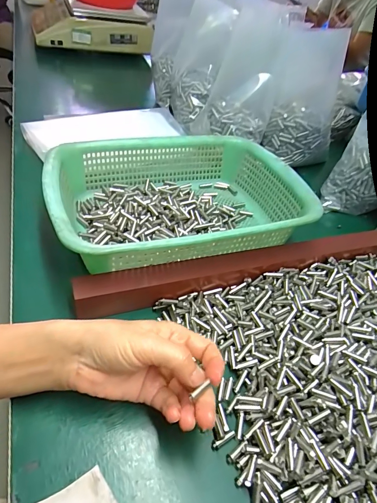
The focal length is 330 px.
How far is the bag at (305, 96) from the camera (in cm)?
55.5
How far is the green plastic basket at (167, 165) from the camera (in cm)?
40.8
